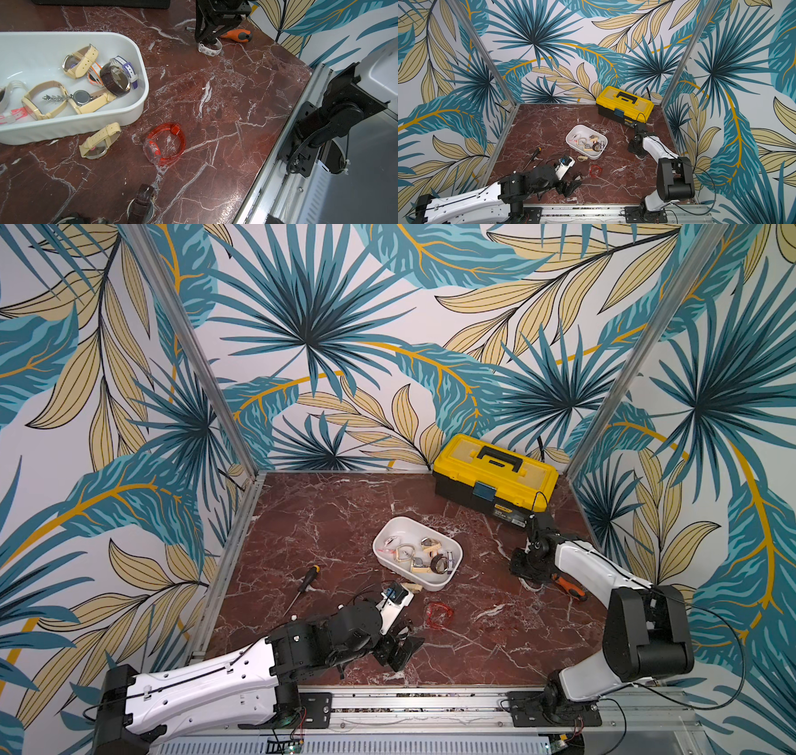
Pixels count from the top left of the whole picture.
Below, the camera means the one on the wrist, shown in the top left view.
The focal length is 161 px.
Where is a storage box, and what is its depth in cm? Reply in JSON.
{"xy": [58, 130], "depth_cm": 23.8}
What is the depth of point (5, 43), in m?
0.251
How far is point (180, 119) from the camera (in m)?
0.331
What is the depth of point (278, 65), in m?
0.484
